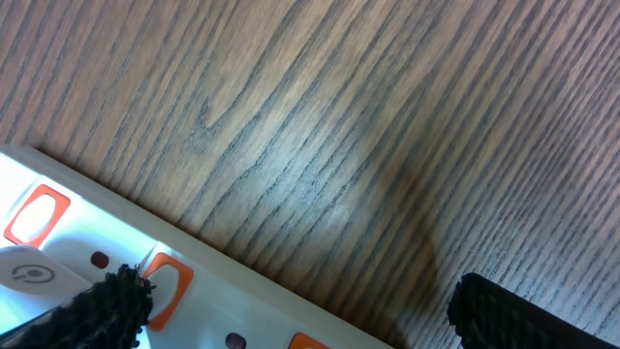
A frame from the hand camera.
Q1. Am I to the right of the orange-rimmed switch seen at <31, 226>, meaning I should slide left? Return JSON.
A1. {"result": true}

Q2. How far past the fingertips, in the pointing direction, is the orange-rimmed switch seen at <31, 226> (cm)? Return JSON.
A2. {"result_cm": 2.2}

